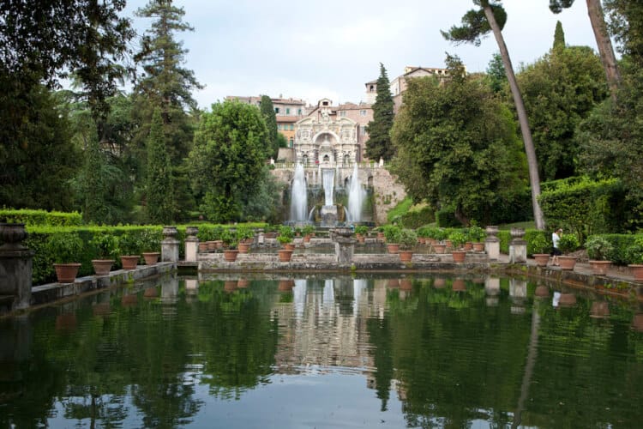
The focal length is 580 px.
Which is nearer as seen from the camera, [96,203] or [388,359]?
[388,359]

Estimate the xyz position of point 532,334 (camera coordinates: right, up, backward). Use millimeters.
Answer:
(2892, -1637, -7945)

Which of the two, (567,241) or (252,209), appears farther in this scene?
(252,209)

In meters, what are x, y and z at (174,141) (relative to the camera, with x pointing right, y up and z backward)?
(-11.01, 5.49, -43.47)

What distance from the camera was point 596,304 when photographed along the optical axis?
11328 mm

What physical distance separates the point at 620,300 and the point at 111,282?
440 inches

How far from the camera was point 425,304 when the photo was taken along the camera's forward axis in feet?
36.3

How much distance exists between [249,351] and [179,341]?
40.4 inches

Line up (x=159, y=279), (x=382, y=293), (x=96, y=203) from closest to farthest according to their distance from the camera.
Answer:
(x=382, y=293)
(x=159, y=279)
(x=96, y=203)

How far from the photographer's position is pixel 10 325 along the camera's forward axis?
835cm

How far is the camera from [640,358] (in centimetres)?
663

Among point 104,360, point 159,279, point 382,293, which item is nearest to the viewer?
point 104,360

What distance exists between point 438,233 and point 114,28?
2218 centimetres

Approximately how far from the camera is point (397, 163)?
36062 millimetres

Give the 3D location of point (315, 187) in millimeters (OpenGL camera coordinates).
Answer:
(-690, 2897, -62281)

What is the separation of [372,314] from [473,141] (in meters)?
21.5

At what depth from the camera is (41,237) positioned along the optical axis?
11.8 m

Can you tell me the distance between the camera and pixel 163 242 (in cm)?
1922

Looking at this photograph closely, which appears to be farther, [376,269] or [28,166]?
[28,166]

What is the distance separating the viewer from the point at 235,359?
6.46 metres

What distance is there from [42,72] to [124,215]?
3050cm

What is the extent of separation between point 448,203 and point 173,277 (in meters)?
18.1

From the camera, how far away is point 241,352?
267 inches
